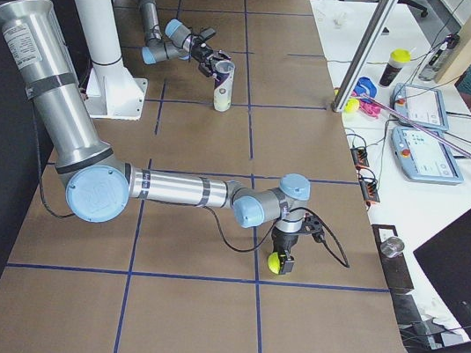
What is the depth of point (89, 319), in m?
0.946
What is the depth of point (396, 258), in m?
1.089
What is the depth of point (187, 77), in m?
1.583
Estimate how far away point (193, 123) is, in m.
1.399
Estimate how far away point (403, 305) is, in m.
1.034
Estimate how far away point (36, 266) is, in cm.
103.5
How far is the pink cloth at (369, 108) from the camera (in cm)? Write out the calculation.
Edge pixels: (359, 103), (379, 113)
Physical span ≈ 11.0 cm
Span in pixels = √((379 - 359)² + (113 - 103)²) = 22 px
Focal length ≈ 330 px
Depth = focal length × physical span / span in pixels = 330 × 11.0 / 22 = 165.0 cm
